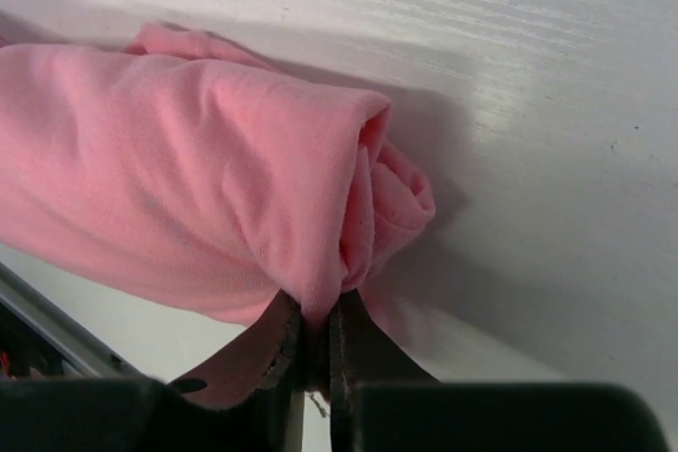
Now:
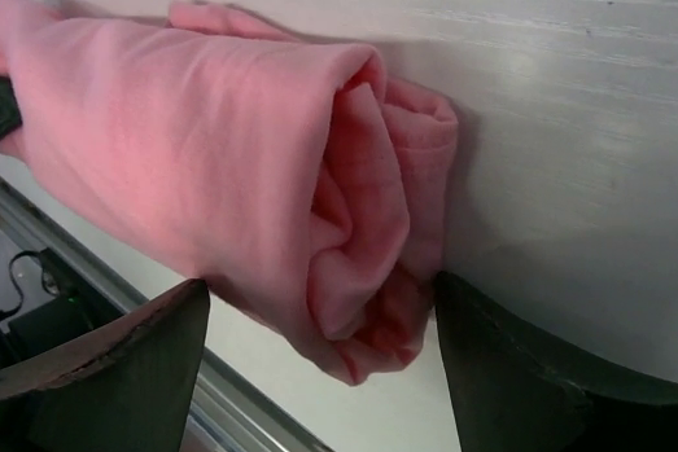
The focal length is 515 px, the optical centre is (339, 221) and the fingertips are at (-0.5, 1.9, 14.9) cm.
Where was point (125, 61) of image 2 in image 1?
[117, 93]
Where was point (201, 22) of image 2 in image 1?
[181, 48]
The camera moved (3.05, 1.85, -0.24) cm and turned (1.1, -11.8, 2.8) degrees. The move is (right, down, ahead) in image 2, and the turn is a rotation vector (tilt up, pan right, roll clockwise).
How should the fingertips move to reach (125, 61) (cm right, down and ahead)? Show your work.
Match in image 1: (117, 93)
Lens distortion: small
Corrected for the turn = (117, 93) rotated by (-1.1, 11.8, -2.8) degrees = (229, 119)
Parallax in x = 229 − 125 = 104 px
Pixels from centre = 229 − 339 = -110 px
Depth = (focal length × move right − pixels from centre × move ahead) / parallax = (515 × 3.05 − (-110) × (-0.24)) / 104 = (1570.75 − 26.4) / 104 = 1544.35 / 104 = 14.8 cm
Right of the camera = (x − centre x) × depth / focal length = (125 − 339) × 14.8 / 515 = -6.1 cm
Down from the camera = (y − centre y) × depth / focal length = (61 − 221) × 14.8 / 515 = -4.6 cm
Offset = (right, down, depth) − fingertips = (-6.1, -4.6, 14.8) − (-0.5, 1.9, 14.9) = (-5.6, -6.5, -0.1) cm
Between the fingers? no
